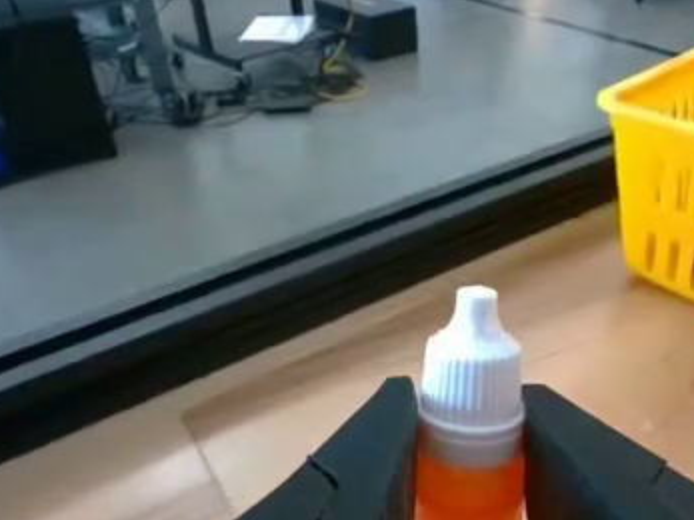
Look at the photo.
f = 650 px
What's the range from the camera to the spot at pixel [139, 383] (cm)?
Approx. 16.6 cm.
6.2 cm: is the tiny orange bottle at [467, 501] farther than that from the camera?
Yes.
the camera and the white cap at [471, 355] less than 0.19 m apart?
Yes.
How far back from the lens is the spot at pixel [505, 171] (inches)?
Approx. 8.7 in.
